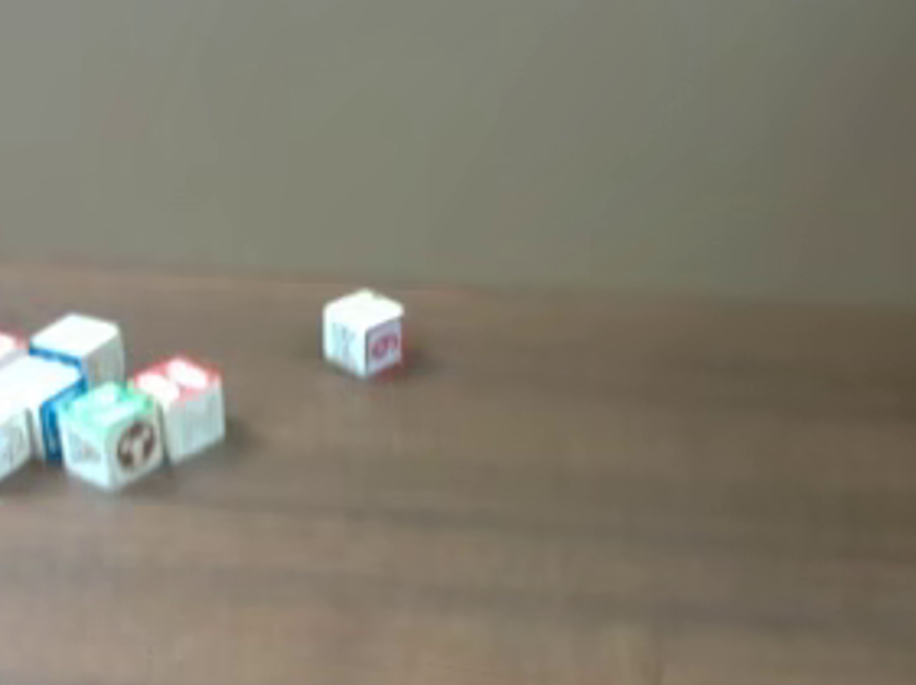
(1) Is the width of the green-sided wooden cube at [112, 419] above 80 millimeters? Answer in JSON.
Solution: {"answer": false}
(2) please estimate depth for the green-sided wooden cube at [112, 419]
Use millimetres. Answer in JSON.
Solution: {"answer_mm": 430}
